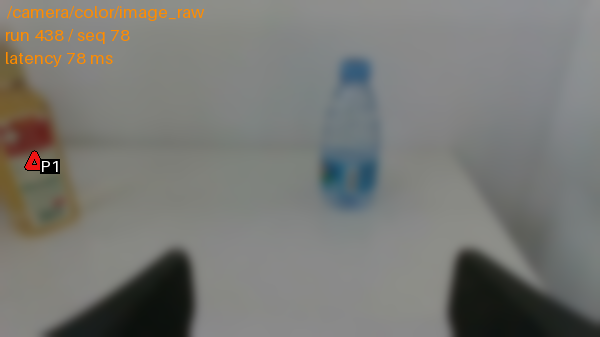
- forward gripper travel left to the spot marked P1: 28.4 centimetres
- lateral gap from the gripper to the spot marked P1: 26.3 centimetres left
